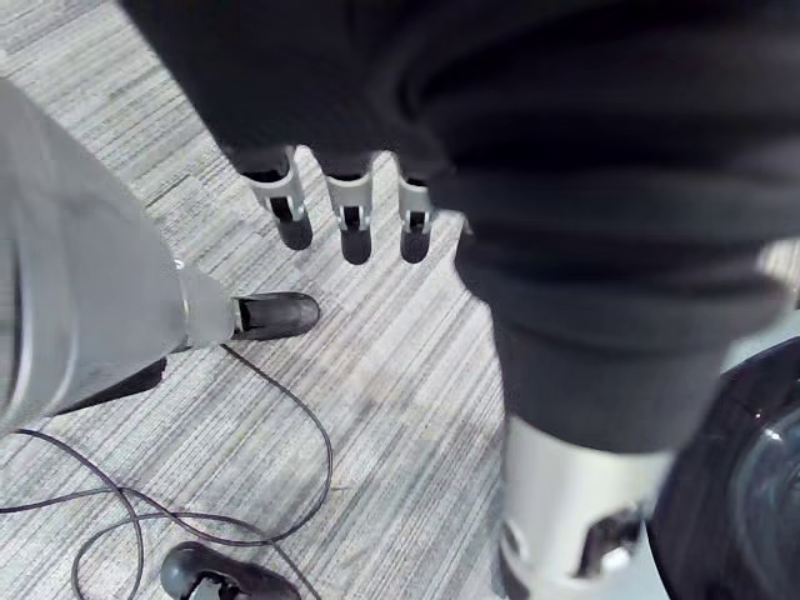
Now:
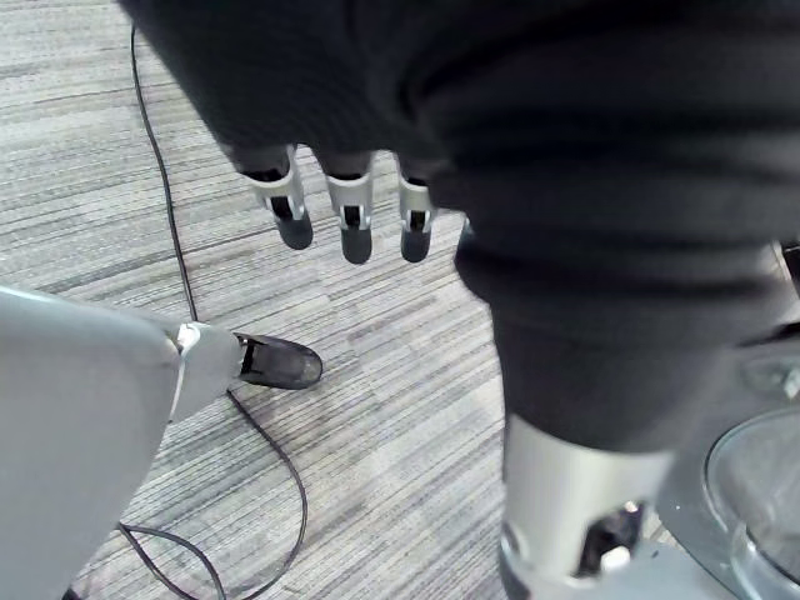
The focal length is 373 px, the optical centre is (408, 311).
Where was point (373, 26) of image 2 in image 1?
on the gripper
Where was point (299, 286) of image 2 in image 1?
[227, 236]
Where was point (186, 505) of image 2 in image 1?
[217, 459]
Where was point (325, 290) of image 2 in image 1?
[255, 231]
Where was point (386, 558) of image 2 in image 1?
[411, 435]
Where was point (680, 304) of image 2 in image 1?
on the gripper
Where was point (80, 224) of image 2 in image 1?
out of view
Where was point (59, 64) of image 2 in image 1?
out of view
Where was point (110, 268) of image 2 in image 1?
hidden
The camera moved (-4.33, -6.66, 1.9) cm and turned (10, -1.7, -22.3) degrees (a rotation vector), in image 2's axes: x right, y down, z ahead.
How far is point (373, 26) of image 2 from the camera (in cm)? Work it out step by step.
Same point in image 1: it moves with the camera, so can't triangulate
Depth ≈ 4.7 cm
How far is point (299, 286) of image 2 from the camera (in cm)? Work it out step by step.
Same point in image 1: (227, 236)
Lens distortion: small
Corrected for the turn = (227, 236) rotated by (-10, 1.7, 22.3) degrees = (274, 243)
Shift in y = 243 - 286 = -43 px
Pixels from centre = 243 - 311 = -68 px
Depth = (focal length · move down - pixels from centre · move ahead) / shift = (373 · (-6.66) - (-68) · 1.9) / (-43) = (-2484.18 - (-129.2)) / (-43) = -2354.98 / (-43) = 54.8 cm
